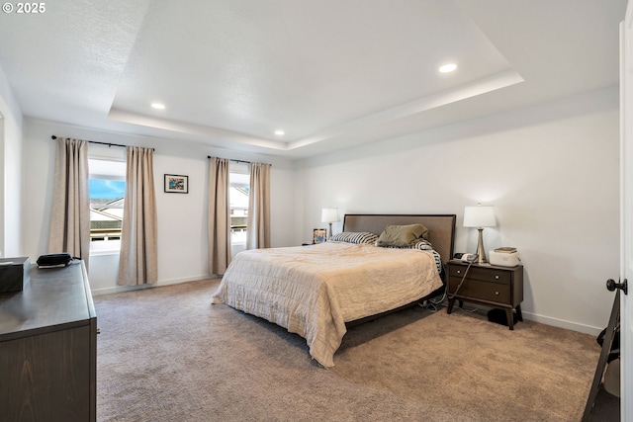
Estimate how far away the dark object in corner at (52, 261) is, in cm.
215.6
